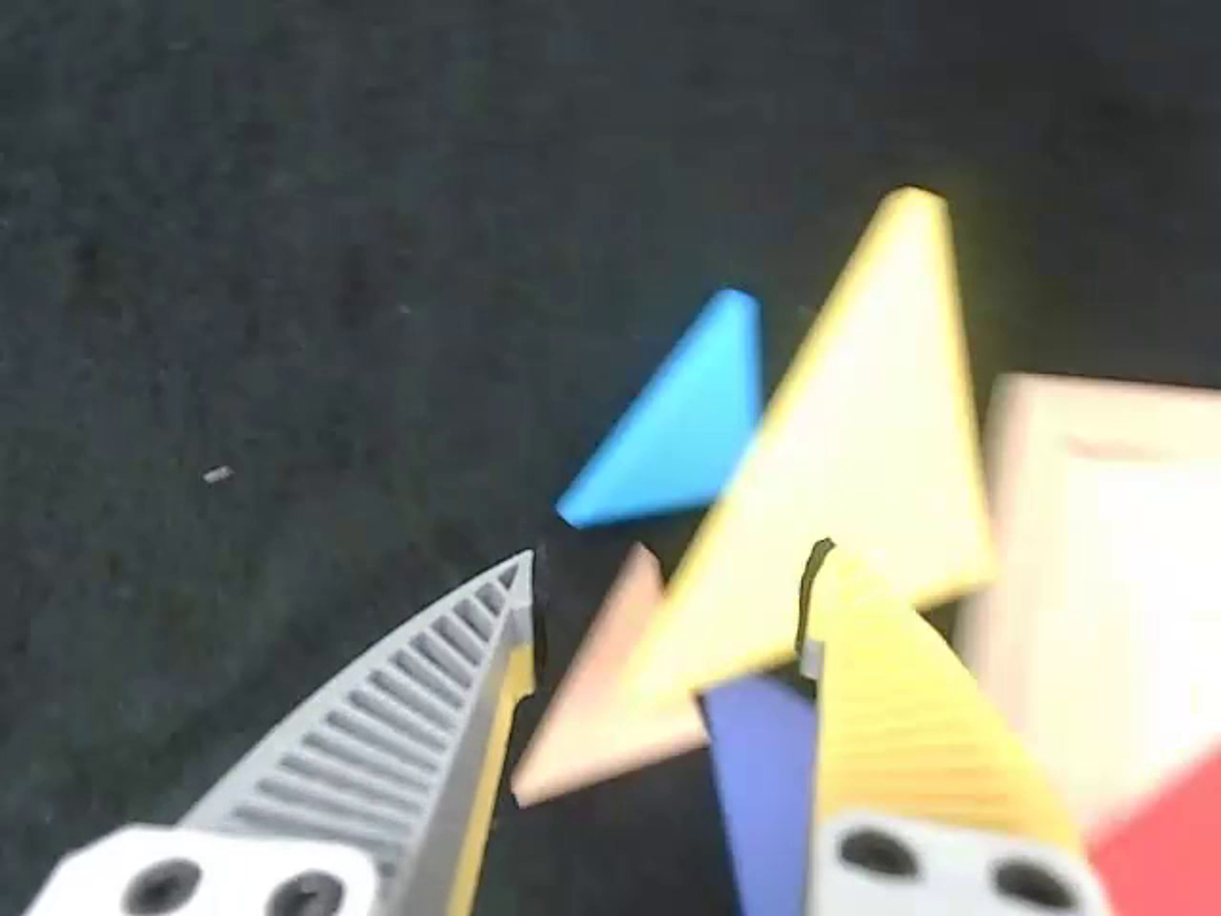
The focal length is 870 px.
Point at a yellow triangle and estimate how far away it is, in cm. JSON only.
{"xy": [863, 457], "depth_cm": 14.8}
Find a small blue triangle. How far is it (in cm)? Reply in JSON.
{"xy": [672, 449], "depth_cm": 14.8}
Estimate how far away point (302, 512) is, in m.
0.145
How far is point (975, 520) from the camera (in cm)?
15.2
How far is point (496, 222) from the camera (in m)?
0.143
